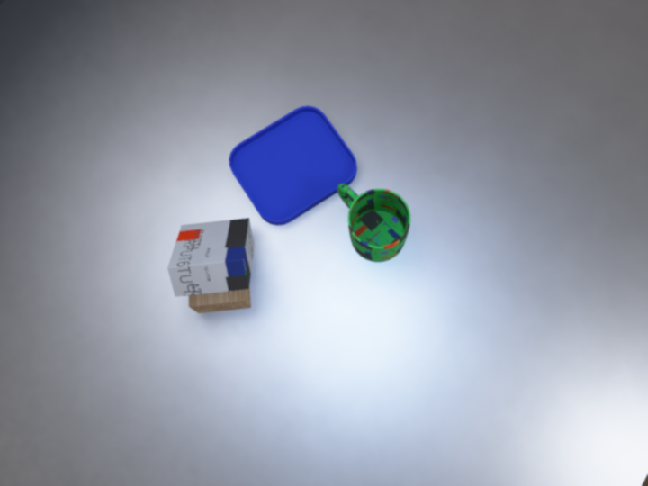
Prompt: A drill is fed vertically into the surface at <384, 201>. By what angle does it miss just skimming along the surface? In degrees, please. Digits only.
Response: 1

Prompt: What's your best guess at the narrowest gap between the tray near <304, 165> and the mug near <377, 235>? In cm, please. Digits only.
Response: 1.6

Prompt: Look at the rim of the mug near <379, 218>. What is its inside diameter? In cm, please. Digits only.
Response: 6.8

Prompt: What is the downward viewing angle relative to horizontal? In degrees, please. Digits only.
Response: 74

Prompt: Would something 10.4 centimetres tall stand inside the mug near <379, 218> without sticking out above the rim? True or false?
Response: False

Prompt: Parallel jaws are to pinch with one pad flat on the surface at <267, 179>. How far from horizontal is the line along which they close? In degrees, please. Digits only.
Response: 90

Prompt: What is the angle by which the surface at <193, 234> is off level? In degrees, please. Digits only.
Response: 44

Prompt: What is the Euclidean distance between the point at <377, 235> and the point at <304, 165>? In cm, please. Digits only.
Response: 13.3

